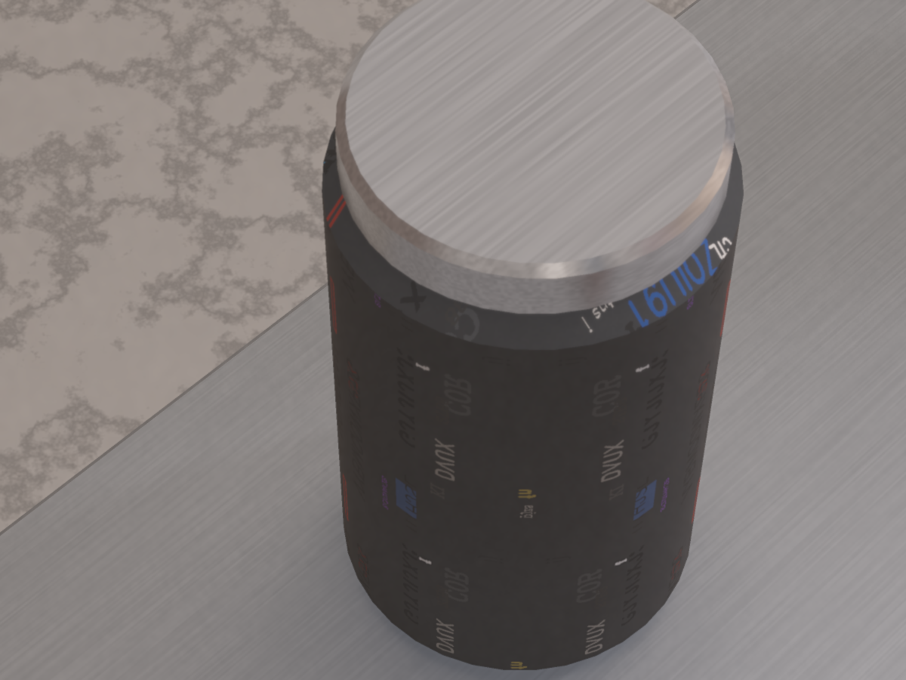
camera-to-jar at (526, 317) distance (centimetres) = 47.2
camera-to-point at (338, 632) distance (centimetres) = 58.9
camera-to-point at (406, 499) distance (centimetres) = 53.2
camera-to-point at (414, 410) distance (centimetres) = 50.2
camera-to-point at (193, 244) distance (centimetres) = 178.5
